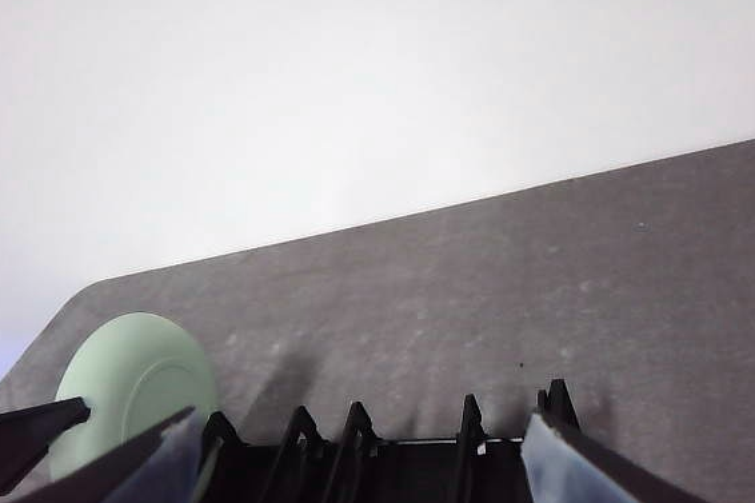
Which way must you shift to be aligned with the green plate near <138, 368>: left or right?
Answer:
left
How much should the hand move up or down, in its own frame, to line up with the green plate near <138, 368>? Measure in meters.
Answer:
down 0.13
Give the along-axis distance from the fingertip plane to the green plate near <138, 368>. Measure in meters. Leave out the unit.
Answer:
0.29
